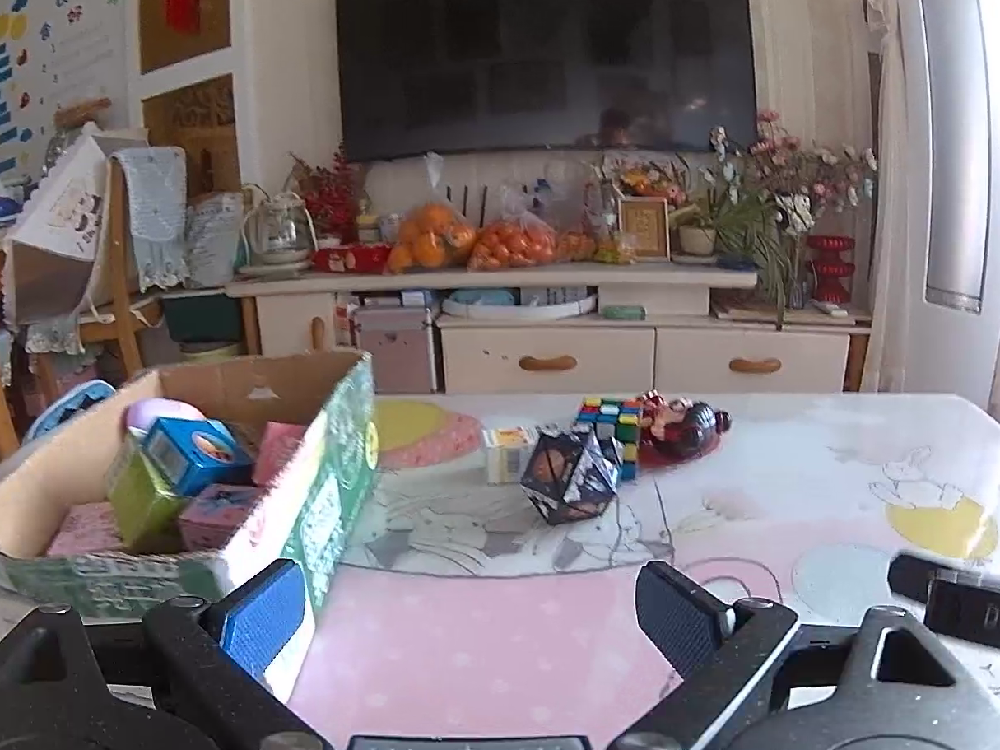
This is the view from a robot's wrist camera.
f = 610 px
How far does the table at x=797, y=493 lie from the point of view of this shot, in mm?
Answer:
It's roughly 427 millimeters from the lens.
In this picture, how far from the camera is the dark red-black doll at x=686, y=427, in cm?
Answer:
Around 46.3 centimeters.
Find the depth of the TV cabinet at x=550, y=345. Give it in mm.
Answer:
1458 millimeters or so.
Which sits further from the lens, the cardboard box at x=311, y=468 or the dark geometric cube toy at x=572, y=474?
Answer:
The dark geometric cube toy is the farther one.
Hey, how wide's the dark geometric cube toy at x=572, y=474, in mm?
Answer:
I'd estimate 65 millimeters.
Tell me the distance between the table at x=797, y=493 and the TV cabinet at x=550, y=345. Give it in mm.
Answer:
Roughly 1060 millimeters in a straight line.
